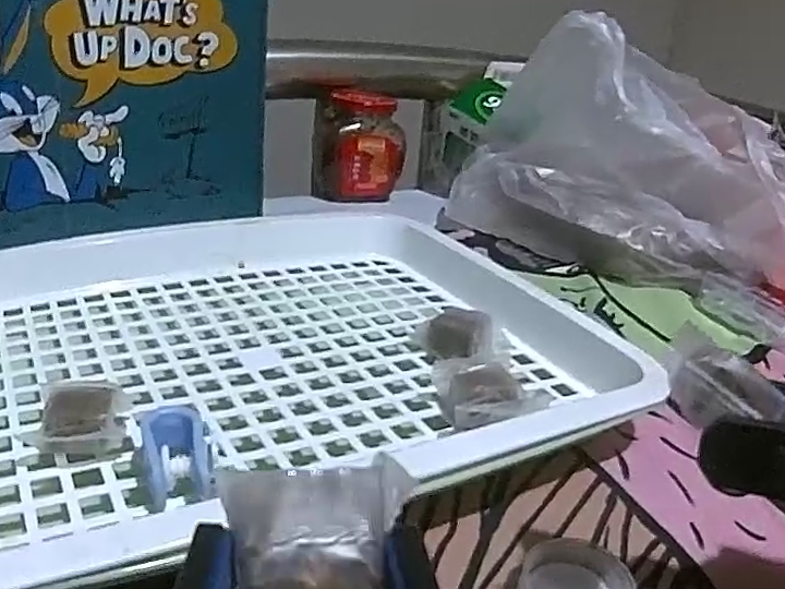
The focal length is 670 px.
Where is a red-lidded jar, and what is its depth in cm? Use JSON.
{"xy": [355, 146], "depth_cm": 59.4}
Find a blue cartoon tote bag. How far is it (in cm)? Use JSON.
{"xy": [95, 3], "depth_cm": 42.2}
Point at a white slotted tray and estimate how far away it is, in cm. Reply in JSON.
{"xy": [276, 328], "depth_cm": 35.0}
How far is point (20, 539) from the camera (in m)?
0.20
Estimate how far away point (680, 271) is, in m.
0.46
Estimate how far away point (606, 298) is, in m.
0.43
